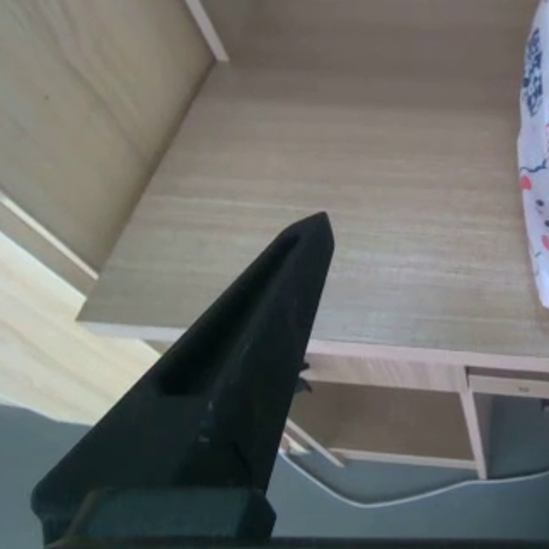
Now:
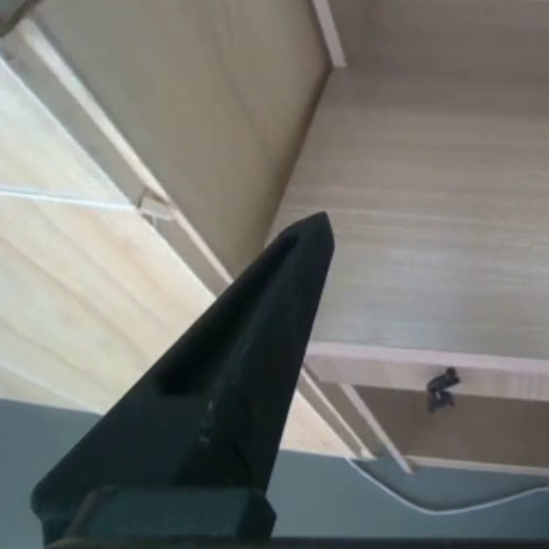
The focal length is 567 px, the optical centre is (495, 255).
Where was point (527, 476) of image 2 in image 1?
[454, 469]
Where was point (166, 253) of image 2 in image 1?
[3, 241]
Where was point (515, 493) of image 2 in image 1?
[444, 486]
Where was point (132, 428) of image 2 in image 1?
on the gripper
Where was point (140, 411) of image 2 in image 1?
on the gripper
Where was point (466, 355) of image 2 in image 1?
hidden
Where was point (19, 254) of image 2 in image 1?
out of view
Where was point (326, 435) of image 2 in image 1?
hidden
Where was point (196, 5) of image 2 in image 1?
out of view
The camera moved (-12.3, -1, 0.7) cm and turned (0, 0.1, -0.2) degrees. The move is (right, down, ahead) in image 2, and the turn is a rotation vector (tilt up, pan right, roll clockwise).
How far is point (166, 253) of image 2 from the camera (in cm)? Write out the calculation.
Match in image 1: (3, 241)
Lens distortion: small
Corrected for the turn = (3, 241) rotated by (0, -0.1, 0.2) degrees = (1, 239)
Disparity in x = 1 - 166 = -165 px
Pixels from centre = 1 - 495 = -494 px
Depth = (focal length * move right - pixels from centre * move ahead) / disparity = (567 * (-12.3) - (-494) * 0.7) / (-165) = (-6974.1 - (-345.8)) / (-165) = -6628.3 / (-165) = 40.2 cm
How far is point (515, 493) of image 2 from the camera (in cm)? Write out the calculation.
Match in image 1: (444, 486)
Lens distortion: small
Corrected for the turn = (444, 486) rotated by (0, -0.1, 0.2) degrees = (442, 486)
Disparity in x = 442 - 515 = -73 px
Pixels from centre = 442 - 495 = -53 px
Depth = (focal length * move right - pixels from centre * move ahead) / disparity = (567 * (-12.3) - (-53) * 0.7) / (-73) = (-6974.1 - (-37.1)) / (-73) = -6937 / (-73) = 95.0 cm
